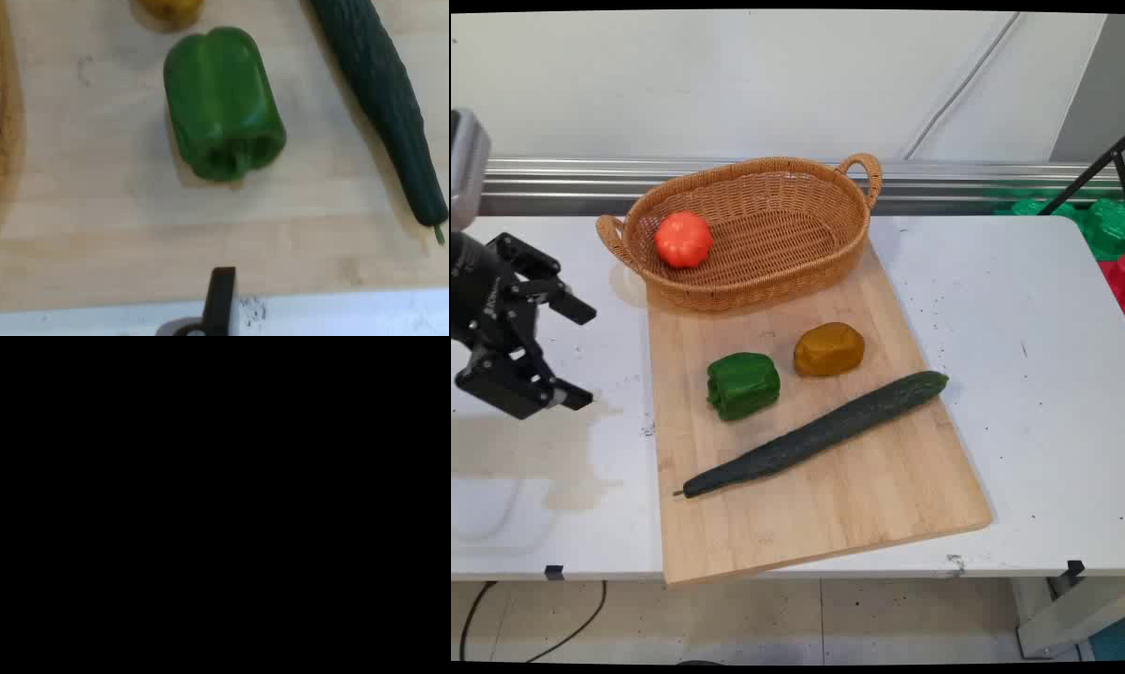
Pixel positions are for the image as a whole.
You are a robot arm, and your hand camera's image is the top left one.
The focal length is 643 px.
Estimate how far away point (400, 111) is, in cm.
38.3
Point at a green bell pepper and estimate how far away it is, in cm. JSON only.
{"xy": [223, 106], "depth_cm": 36.1}
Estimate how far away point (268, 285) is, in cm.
40.1
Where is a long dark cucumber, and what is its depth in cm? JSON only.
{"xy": [368, 53], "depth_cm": 39.3}
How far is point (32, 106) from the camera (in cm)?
44.0
